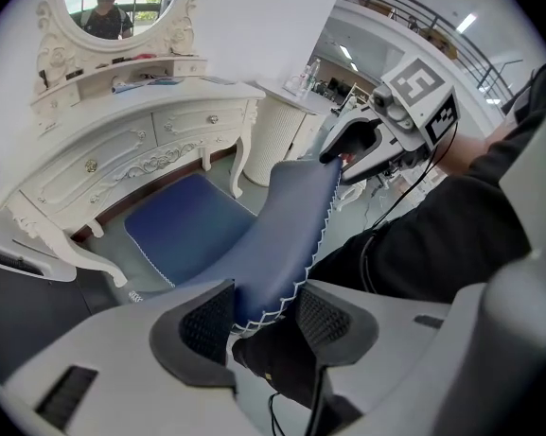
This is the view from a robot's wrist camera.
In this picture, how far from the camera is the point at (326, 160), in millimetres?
It's 216 mm away.
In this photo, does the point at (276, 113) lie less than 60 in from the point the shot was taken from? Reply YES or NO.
YES
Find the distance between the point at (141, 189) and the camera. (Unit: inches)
29.6 in.
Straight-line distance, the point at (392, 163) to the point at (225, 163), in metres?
My estimate is 1.307 m.
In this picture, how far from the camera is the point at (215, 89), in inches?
The point at (215, 89) sits about 14.7 in away.
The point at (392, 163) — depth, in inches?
Roughly 5.9 in from the viewpoint.
